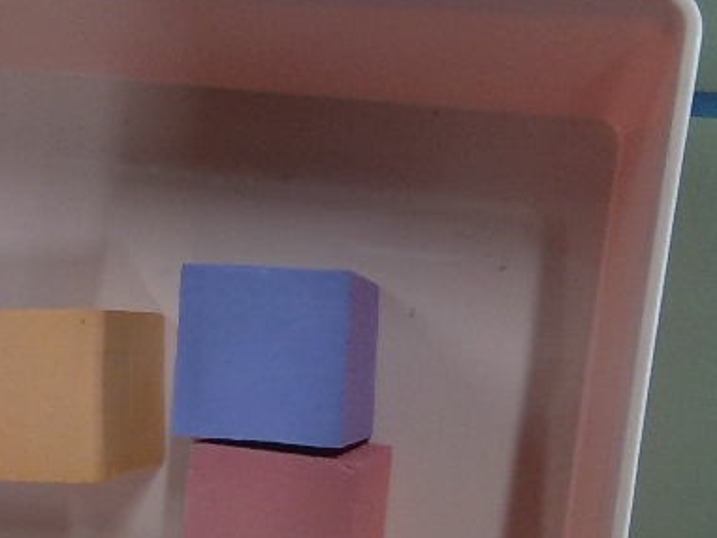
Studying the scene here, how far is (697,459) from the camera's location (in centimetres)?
32.4

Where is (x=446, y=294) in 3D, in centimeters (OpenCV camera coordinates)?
(3.5, 1.0, 34.7)

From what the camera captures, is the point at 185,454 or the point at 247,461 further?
the point at 185,454

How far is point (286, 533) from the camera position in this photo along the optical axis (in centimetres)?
28.7

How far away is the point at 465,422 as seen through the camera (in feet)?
1.115

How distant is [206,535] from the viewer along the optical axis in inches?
11.53

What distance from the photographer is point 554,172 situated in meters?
0.344

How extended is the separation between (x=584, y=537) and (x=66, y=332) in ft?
0.634

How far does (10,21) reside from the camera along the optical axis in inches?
13.39

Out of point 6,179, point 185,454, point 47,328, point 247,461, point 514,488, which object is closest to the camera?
point 247,461

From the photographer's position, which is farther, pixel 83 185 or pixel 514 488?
pixel 83 185

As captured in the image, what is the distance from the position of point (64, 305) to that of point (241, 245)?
84mm

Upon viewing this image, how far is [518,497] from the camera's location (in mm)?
333

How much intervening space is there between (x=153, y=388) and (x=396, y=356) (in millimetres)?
101

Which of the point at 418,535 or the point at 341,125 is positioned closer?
the point at 418,535

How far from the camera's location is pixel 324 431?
28.7 cm

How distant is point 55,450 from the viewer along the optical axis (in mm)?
307

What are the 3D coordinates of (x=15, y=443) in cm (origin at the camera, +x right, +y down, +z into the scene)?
(-12.4, 6.3, 31.1)

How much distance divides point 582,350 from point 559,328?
0.040 ft

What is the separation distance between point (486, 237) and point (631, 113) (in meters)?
0.070

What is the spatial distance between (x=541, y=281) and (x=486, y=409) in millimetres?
54

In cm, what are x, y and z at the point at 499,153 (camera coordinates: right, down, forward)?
(5.6, -4.6, 34.9)

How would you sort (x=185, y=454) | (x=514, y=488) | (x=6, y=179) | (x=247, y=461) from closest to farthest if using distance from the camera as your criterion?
1. (x=247, y=461)
2. (x=514, y=488)
3. (x=185, y=454)
4. (x=6, y=179)
